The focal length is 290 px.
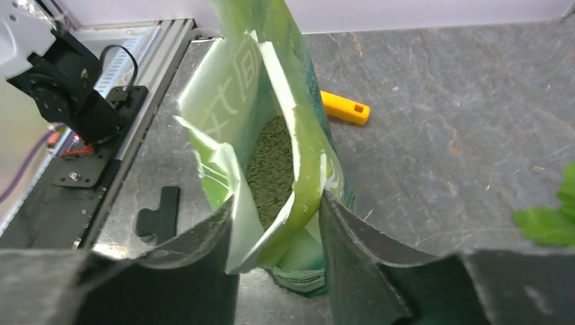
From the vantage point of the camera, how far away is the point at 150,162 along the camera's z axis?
41.9 centimetres

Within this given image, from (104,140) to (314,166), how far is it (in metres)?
0.41

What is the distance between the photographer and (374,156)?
1.225ft

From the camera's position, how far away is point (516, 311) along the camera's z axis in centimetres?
3.1

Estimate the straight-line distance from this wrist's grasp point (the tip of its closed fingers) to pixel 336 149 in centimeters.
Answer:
25.0

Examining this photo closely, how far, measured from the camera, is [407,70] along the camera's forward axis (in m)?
0.45

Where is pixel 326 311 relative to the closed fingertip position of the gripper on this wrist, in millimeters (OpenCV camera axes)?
(41, 128, 134)

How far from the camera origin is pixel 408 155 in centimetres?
36.8

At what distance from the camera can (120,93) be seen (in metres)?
0.49

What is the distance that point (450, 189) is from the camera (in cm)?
33.5

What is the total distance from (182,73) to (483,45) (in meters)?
0.51

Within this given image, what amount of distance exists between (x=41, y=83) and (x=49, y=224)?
0.18 metres

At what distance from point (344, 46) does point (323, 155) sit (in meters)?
0.42

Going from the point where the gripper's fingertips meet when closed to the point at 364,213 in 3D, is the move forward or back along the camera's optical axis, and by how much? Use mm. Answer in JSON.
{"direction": "forward", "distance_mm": 184}

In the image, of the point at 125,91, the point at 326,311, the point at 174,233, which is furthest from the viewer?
the point at 125,91

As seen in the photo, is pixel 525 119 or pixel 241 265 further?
pixel 525 119

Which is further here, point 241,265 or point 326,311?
point 326,311

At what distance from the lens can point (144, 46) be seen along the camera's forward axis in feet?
1.92

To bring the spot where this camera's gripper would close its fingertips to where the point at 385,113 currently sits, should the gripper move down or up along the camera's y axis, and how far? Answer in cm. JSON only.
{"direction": "up", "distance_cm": 8.8}

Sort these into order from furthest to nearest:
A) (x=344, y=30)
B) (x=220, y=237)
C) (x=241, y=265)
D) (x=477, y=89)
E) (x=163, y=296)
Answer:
(x=344, y=30)
(x=477, y=89)
(x=241, y=265)
(x=220, y=237)
(x=163, y=296)

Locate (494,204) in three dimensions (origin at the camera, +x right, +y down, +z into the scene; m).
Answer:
(0.229, 0.046, 0.318)

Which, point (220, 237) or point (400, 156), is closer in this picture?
point (220, 237)

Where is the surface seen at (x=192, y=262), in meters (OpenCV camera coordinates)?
(-0.023, 0.024, 0.070)

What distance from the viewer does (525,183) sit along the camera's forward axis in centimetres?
32.7

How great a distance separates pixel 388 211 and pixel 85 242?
372 millimetres

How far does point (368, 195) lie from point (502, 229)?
14.0cm

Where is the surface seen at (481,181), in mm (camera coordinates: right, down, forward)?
(226, 22, 335)
